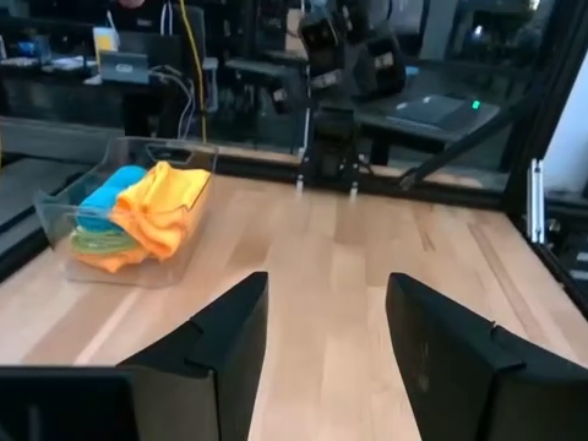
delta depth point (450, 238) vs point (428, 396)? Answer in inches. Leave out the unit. 22.5
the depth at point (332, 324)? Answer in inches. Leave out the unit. 17.5
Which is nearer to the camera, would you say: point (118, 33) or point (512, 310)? point (512, 310)
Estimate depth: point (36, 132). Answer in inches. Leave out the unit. 131.1
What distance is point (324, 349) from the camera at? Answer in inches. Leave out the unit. 16.1
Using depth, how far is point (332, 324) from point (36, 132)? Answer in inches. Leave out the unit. 147.2
